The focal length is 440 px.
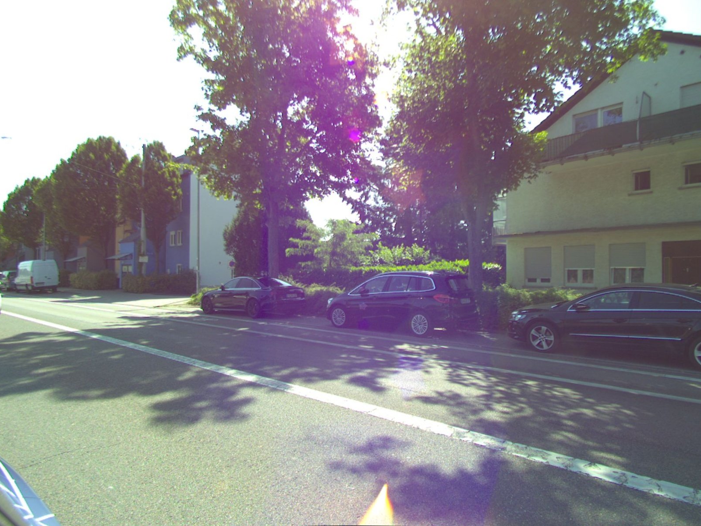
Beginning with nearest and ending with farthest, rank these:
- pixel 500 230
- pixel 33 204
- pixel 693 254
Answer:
pixel 693 254, pixel 500 230, pixel 33 204

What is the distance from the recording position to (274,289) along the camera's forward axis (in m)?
15.1

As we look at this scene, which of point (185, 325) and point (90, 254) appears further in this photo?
point (90, 254)

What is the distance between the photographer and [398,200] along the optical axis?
3528cm

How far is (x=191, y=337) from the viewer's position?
10092 mm

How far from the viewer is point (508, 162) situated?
12.2 meters

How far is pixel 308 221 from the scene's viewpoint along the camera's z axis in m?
26.7

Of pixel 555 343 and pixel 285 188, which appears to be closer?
pixel 555 343

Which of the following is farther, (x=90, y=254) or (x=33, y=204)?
(x=33, y=204)

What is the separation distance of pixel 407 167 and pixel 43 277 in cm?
3462

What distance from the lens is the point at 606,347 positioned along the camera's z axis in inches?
321

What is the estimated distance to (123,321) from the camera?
1348cm

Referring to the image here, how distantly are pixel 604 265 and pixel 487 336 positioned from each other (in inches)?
373

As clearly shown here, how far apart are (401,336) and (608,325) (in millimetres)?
4674

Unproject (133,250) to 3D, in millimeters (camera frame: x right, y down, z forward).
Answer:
(-17637, -945, 35792)

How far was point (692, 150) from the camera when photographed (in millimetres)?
15188

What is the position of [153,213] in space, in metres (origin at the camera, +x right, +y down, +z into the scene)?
(-14.05, -3.46, 31.40)

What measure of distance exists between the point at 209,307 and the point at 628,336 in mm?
14028

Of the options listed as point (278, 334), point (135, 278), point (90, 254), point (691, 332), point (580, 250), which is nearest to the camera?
point (691, 332)

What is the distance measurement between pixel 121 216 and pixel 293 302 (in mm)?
30503

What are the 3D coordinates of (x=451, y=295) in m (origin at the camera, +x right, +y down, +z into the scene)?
(2.46, 0.77, 10.56)

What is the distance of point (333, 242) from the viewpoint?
74.5ft

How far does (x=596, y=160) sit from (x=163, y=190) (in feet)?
90.1
